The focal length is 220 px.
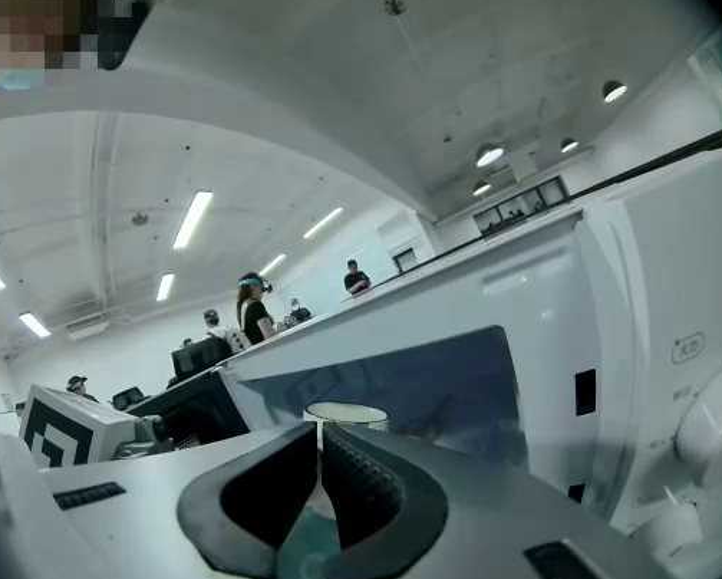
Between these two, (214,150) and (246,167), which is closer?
(214,150)

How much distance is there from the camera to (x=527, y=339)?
7.7cm

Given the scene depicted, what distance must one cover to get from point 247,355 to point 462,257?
7.93 inches

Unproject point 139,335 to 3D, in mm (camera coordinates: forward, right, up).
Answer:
(3202, -4802, -899)

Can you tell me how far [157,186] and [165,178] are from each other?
0.170 metres

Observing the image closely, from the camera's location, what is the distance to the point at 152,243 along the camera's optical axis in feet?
9.456

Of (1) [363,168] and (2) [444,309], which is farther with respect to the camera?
(1) [363,168]

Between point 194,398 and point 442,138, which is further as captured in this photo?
point 442,138

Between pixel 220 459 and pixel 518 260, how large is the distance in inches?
5.09

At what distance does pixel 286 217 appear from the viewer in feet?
15.613

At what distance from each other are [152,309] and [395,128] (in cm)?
612.4

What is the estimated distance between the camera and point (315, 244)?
17.686 ft

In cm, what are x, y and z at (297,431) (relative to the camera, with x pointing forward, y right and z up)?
(8.3, -2.8, -6.5)

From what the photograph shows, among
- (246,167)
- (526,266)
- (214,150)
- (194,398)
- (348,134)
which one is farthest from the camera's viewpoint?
(246,167)

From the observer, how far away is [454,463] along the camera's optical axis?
0.060 meters

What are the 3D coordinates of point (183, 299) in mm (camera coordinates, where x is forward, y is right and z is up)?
(4193, -4290, -153)

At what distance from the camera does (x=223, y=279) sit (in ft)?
16.264

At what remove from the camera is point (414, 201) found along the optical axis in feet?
12.826

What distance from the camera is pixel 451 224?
19.602ft

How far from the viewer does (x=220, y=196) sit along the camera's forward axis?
3083 millimetres

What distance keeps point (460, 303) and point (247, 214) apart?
15.667 ft

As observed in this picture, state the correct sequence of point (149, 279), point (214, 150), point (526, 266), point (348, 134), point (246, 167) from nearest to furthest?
point (526, 266) → point (348, 134) → point (214, 150) → point (246, 167) → point (149, 279)
